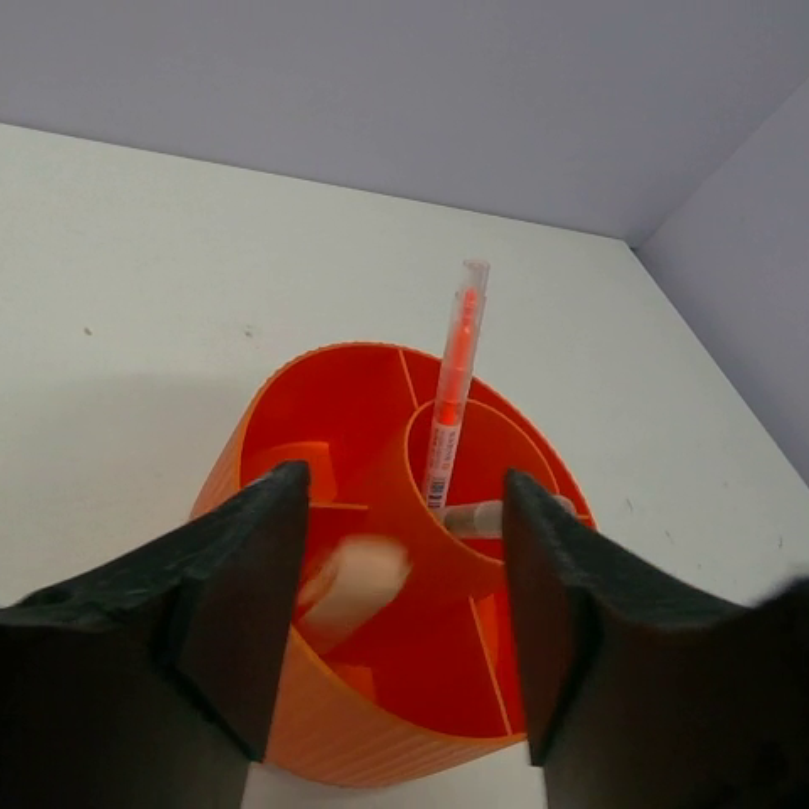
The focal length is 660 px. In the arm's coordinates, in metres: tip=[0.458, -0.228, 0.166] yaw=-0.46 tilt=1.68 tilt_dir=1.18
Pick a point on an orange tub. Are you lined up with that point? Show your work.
Orange tub: at (309, 742)
Spot straight below the gripper: (195, 706)
Error right in the picture ≈ 0.023 m
Error up in the picture ≈ -0.024 m
Picture right, in the arm's axes = (cos(yaw), sin(yaw)) = (cos(-0.46), sin(-0.46)) = (0.896, -0.444)
Picture up, in the arm's axes = (-sin(yaw), cos(yaw)) = (0.444, 0.896)
Move = error right × picture right + error up × picture up = 0.023 × (0.896, -0.444) + (-0.024) × (0.444, 0.896) = (0.010, -0.032) m
New position = tip + move = (0.458, -0.228) + (0.010, -0.032) = (0.468, -0.260) m
Length of the move = √(0.010² + (-0.032)²) = 0.034 m
Lined up (within 0.02 m)? 0.034 ≥ 0.02, so no
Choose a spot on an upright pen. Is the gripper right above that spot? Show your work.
Upright pen: at (452, 390)
Spot straight below the gripper: (195, 706)
Error right in the picture ≈ 0.023 m
Error up in the picture ≈ 0.057 m
Picture right, in the arm's axes = (cos(yaw), sin(yaw)) = (cos(-0.46), sin(-0.46)) = (0.896, -0.444)
Picture up, in the arm's axes = (-sin(yaw), cos(yaw)) = (0.444, 0.896)
Move = error right × picture right + error up × picture up = 0.023 × (0.896, -0.444) + 0.057 × (0.444, 0.896) = (0.046, 0.041) m
New position = tip + move = (0.458, -0.228) + (0.046, 0.041) = (0.504, -0.187) m
Length of the move = √(0.046² + 0.041²) = 0.062 m
Lined up (within 0.02 m)? 0.062 ≥ 0.02, so no
